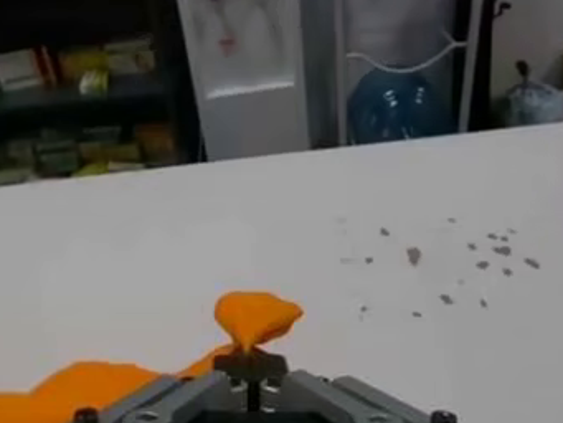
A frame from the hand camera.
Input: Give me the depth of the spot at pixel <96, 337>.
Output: ~33.0cm.
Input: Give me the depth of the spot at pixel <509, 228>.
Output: ~38.2cm.
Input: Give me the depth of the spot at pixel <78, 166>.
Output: ~179.6cm.
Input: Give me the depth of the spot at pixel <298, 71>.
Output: ~145.0cm.
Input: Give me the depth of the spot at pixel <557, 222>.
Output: ~38.4cm.
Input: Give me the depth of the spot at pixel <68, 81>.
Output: ~167.2cm.
